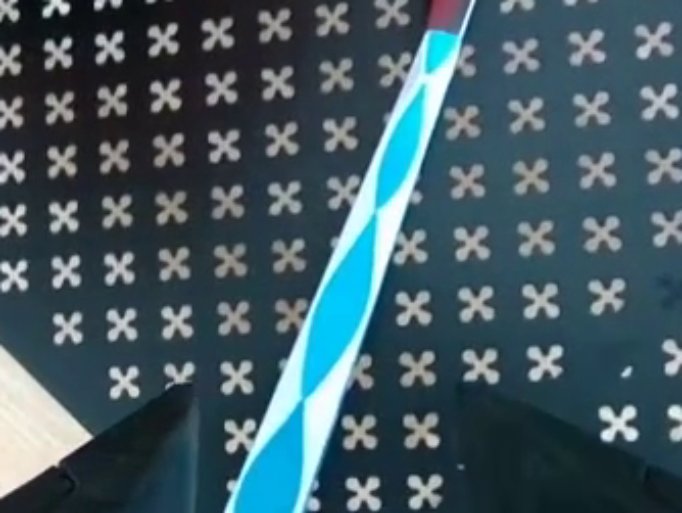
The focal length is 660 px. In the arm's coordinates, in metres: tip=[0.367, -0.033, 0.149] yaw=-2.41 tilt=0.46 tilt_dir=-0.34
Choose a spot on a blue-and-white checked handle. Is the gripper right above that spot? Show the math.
Blue-and-white checked handle: at (323, 358)
Where the gripper would land: (331, 400)
Offset right in the picture ≈ -0.002 m
Offset up in the picture ≈ 0.007 m
Picture right, in the arm's axes = (cos(yaw), sin(yaw)) = (cos(-2.41), sin(-2.41)) = (-0.744, -0.668)
Picture up, in the arm's axes = (-sin(yaw), cos(yaw)) = (0.668, -0.744)
Move = offset right × picture right + offset up × picture up = -0.002 × (-0.744, -0.668) + 0.007 × (0.668, -0.744) = (0.006, -0.004) m
New position = tip + move = (0.367, -0.033) + (0.006, -0.004) = (0.373, -0.037) m
Length of the move = √(0.006² + (-0.004)²) = 0.007 m
Lined up (within 0.02 m)? 0.007 < 0.02, so yes
